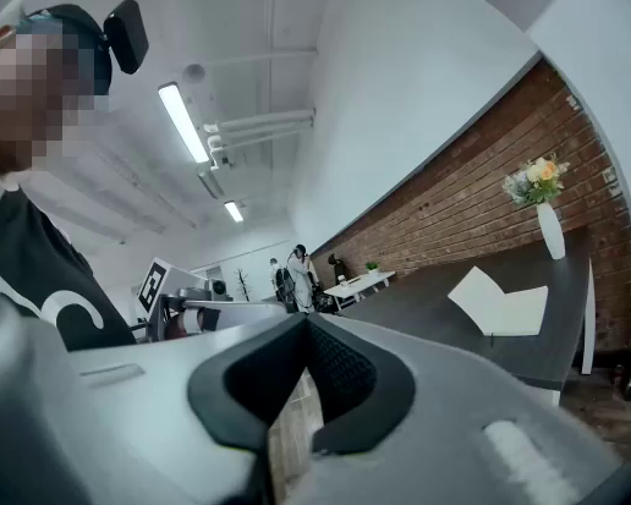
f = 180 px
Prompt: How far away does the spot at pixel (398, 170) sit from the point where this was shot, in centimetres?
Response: 113 cm

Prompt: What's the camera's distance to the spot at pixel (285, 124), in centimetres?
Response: 181 cm

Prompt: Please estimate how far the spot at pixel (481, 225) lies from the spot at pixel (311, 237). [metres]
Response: 3.29 m

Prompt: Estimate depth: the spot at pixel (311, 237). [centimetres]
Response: 397 cm

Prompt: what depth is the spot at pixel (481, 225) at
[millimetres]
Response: 855 mm

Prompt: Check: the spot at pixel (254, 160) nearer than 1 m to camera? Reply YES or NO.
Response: NO

